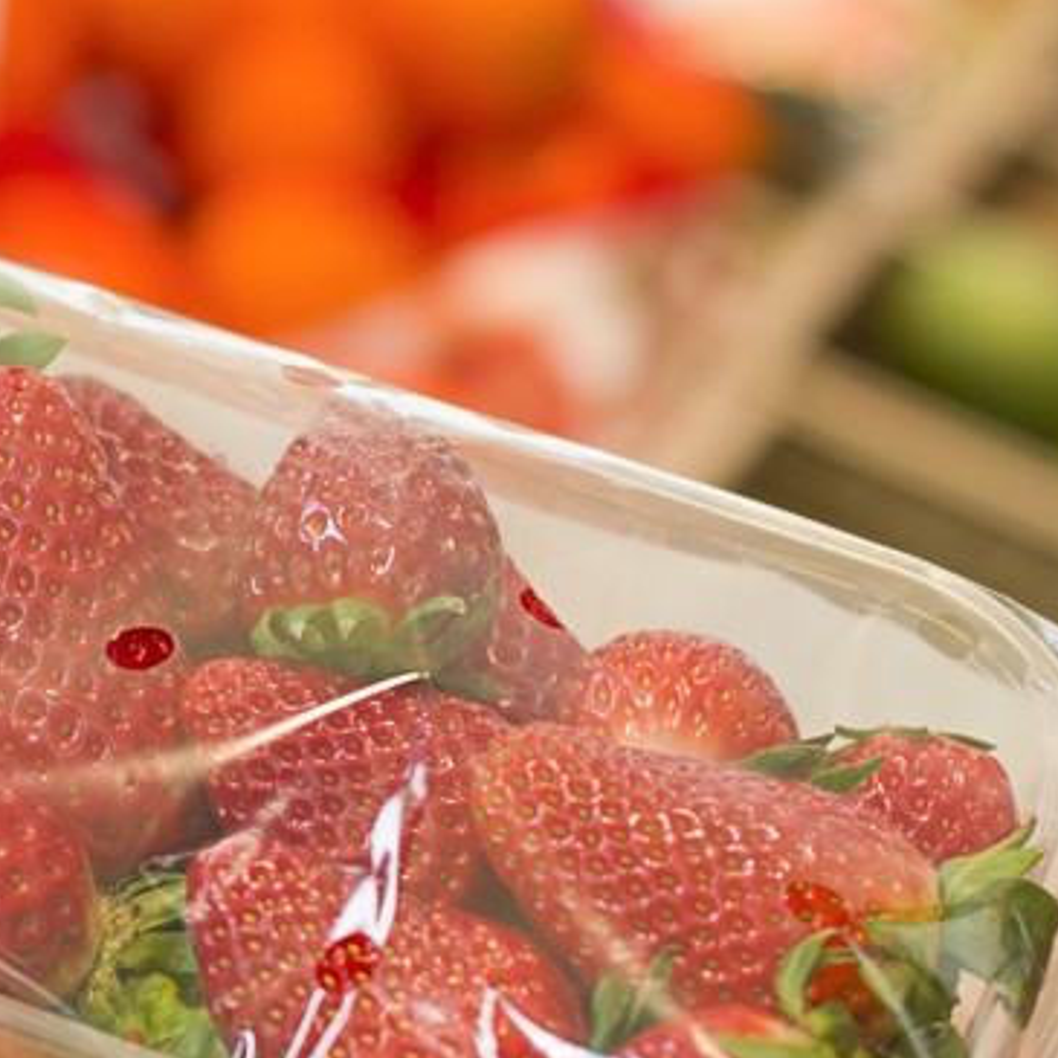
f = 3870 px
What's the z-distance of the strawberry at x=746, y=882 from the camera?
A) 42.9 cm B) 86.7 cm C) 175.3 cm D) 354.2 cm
A) 42.9 cm

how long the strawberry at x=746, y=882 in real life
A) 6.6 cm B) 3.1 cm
A) 6.6 cm

